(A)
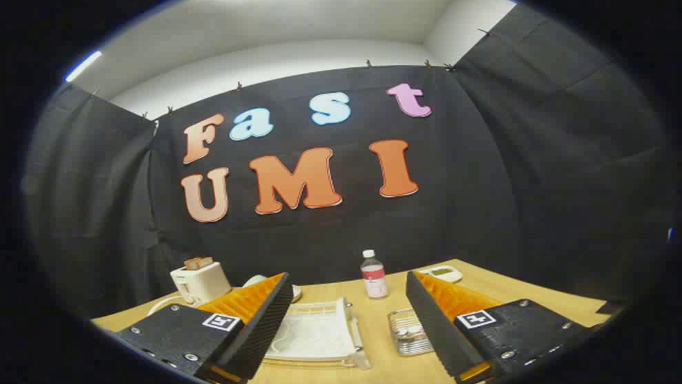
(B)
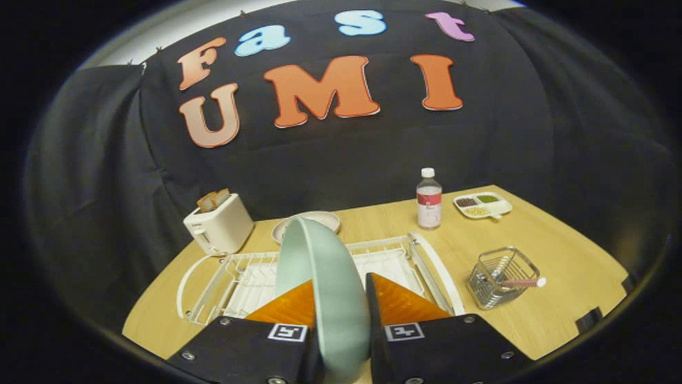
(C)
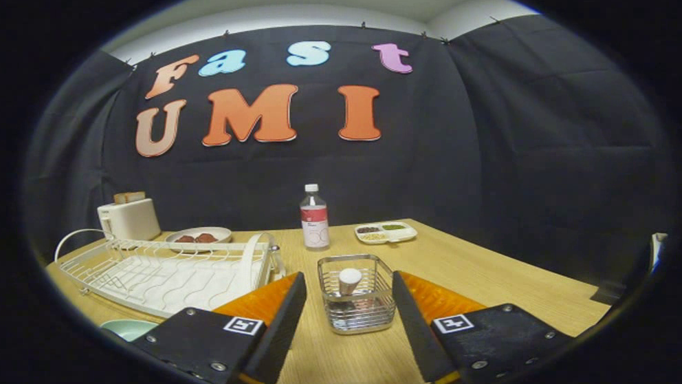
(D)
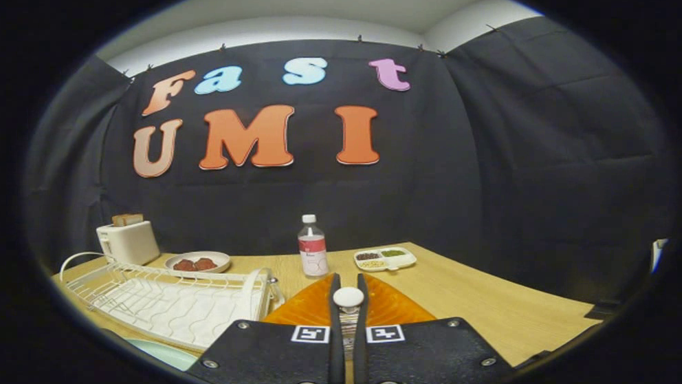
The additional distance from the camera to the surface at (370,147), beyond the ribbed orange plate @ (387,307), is 71 centimetres.
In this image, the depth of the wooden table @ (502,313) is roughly 24 centimetres.
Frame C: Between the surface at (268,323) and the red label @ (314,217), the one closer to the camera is the surface at (268,323).
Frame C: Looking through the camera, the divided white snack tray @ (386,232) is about 58 centimetres away.
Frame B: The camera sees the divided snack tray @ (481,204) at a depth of 55 centimetres.
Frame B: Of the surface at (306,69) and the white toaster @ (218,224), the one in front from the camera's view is the white toaster @ (218,224).
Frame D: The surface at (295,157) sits 75 centimetres from the camera.
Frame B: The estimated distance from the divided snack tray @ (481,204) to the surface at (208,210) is 77 centimetres.
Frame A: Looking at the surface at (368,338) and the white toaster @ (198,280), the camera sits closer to the surface at (368,338).
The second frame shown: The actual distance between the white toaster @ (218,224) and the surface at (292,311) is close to 51 centimetres.
